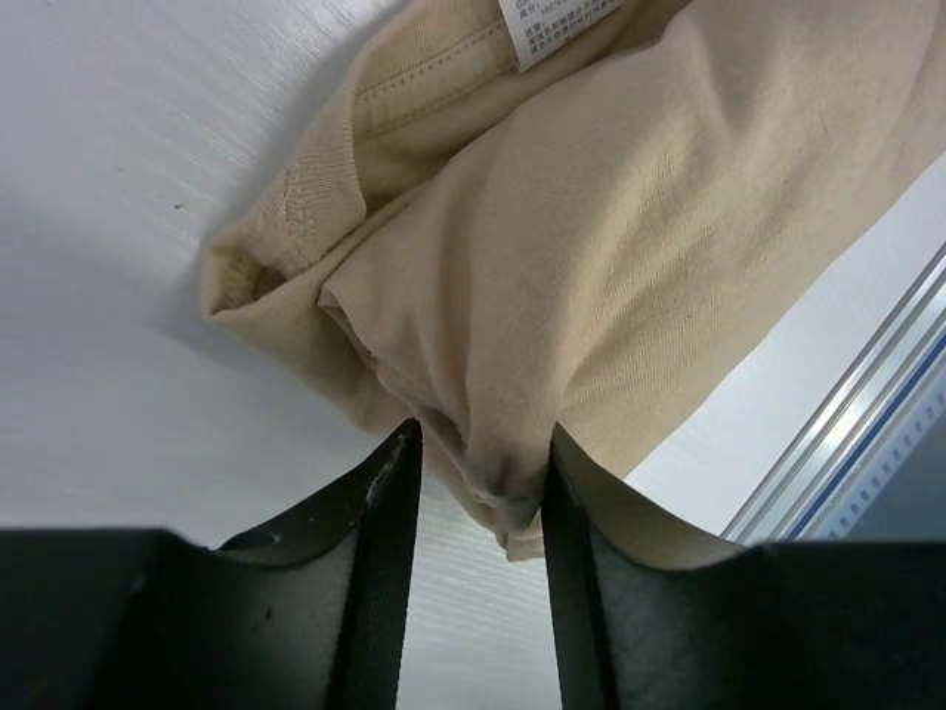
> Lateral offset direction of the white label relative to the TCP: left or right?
right
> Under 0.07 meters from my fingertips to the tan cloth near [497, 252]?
yes
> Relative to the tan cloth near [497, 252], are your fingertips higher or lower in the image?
lower
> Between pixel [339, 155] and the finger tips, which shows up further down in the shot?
the finger tips
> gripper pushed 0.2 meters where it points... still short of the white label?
no
